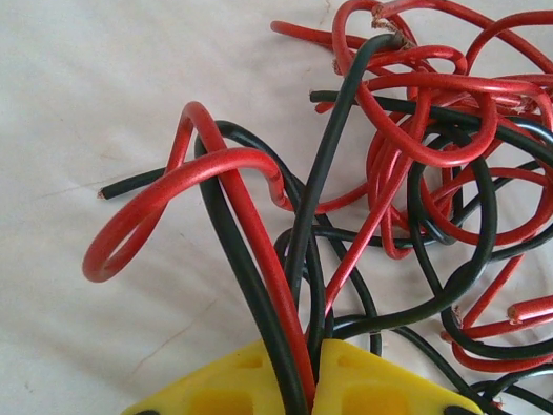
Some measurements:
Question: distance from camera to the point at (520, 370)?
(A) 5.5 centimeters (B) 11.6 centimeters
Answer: (B)

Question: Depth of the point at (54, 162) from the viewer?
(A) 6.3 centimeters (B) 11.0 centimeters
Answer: (B)

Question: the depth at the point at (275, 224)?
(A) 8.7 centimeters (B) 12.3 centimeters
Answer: (B)

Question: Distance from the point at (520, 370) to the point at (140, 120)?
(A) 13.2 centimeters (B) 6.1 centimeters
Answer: (A)

